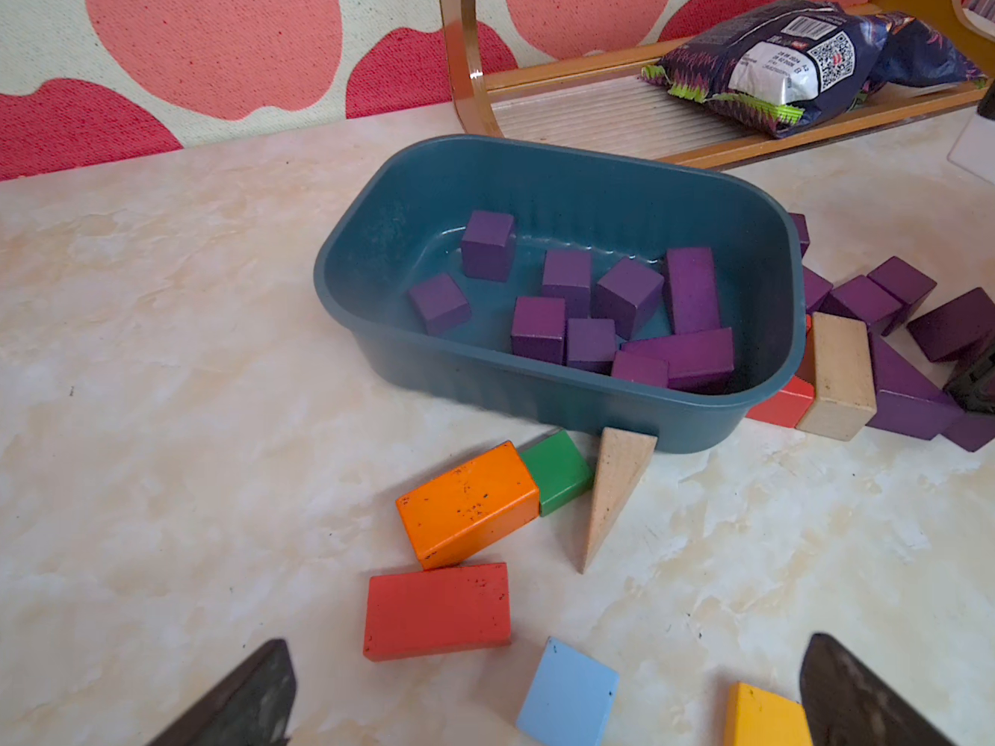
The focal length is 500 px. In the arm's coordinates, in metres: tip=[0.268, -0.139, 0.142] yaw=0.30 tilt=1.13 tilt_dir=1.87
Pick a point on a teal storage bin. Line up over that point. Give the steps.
Teal storage bin: at (367, 247)
Where the gripper would land: (541, 719)
Gap right in the picture ≈ -0.102 m
Gap up in the picture ≈ 0.219 m
Picture right, in the arm's axes = (cos(yaw), sin(yaw)) = (cos(0.30), sin(0.30)) = (0.955, 0.296)
Picture up, in the arm's axes = (-sin(yaw), cos(yaw)) = (-0.296, 0.955)
Move = gap right · picture right + gap up · picture up = -0.102 · (0.955, 0.296) + 0.219 · (-0.296, 0.955) = (-0.162, 0.179) m
Target = tip + move = (0.268, -0.139) + (-0.162, 0.179) = (0.106, 0.040) m
Distance to move = √((-0.162)² + 0.179²) = 0.241 m
Lined up before moving (within 0.02 m)? 0.241 ≥ 0.02, so no
